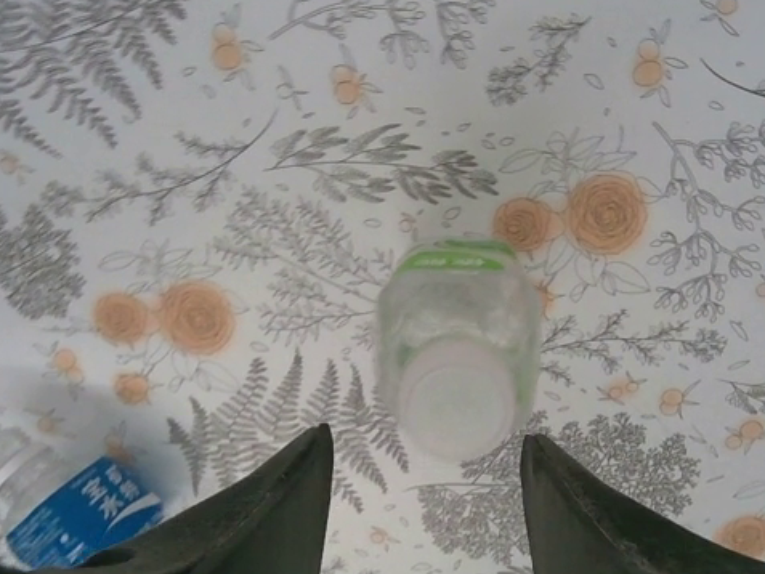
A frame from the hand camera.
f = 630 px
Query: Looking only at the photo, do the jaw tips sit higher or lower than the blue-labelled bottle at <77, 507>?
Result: higher
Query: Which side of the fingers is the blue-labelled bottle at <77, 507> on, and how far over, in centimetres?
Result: 17.3 centimetres to the left
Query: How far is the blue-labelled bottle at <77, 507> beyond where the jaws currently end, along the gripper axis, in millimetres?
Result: 61 millimetres
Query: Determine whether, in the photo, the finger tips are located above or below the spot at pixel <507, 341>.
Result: below
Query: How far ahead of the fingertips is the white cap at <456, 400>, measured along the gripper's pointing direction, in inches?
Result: 0.8 inches
